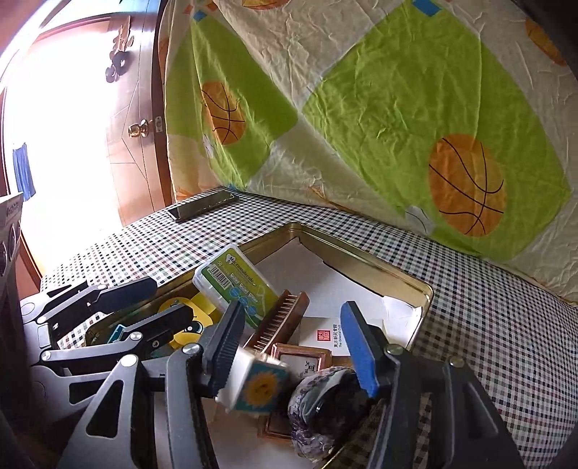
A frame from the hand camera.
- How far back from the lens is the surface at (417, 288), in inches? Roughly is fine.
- It's about 8 in away.
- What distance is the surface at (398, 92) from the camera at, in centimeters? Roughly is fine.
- 24 cm, roughly.
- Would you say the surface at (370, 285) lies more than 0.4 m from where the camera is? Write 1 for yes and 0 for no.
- 0
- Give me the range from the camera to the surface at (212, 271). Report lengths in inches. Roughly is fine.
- It's roughly 7 in from the lens.
